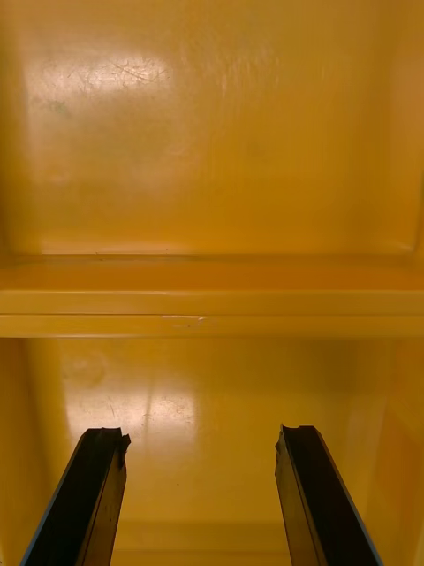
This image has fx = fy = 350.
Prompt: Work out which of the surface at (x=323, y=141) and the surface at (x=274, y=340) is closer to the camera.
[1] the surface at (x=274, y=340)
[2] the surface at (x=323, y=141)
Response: 2

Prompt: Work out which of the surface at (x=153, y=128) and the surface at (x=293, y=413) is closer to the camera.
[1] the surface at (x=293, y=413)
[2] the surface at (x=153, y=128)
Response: 2

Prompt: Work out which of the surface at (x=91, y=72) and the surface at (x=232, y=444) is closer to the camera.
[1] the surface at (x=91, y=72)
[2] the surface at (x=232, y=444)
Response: 1

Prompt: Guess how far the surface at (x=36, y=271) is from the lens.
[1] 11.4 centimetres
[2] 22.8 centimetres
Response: 2

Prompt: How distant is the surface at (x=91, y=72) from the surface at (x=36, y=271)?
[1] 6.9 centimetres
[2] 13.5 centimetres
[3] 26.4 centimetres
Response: 2

